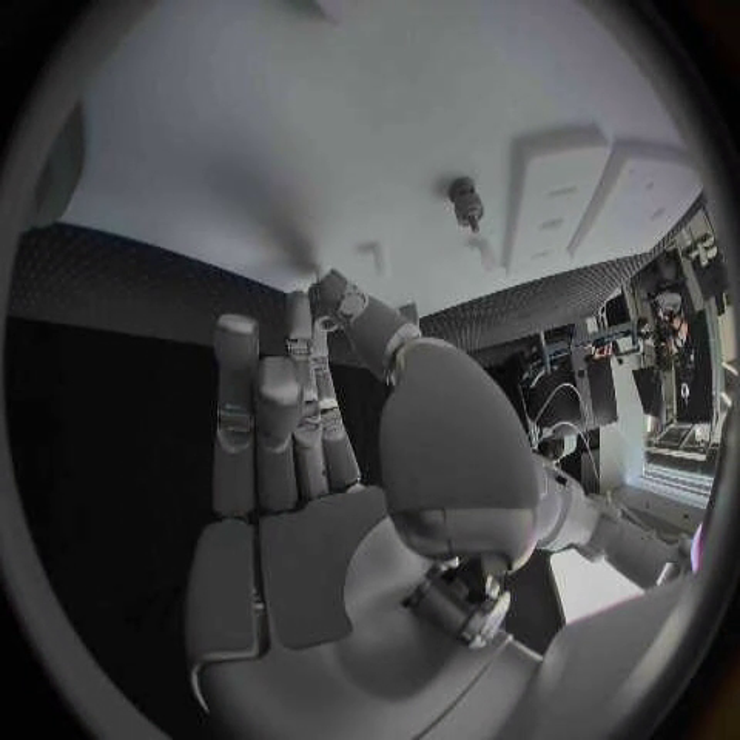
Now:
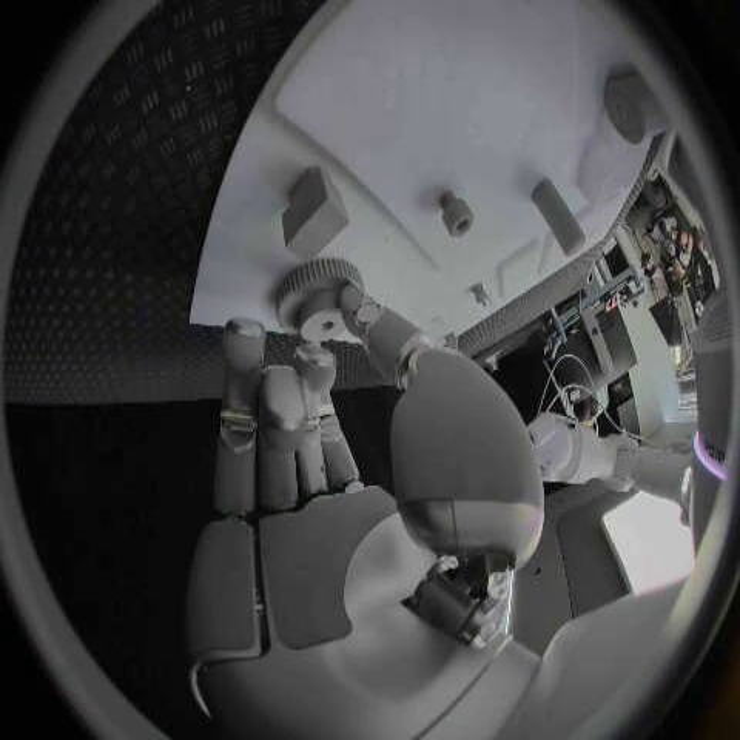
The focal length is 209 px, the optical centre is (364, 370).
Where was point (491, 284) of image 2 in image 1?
[492, 207]
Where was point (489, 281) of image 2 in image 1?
[490, 193]
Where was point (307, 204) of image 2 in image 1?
moved
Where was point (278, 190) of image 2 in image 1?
moved
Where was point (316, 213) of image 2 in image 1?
moved
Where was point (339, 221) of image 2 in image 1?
moved
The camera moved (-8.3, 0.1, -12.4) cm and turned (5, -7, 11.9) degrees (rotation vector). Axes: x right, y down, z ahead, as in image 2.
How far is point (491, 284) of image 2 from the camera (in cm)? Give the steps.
Same point in image 1: (492, 207)
Lens distortion: too large to triangulate
Depth: about 21.4 cm
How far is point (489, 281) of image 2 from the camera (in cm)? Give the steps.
Same point in image 1: (490, 193)
Lens distortion: too large to triangulate
Depth: about 20.6 cm
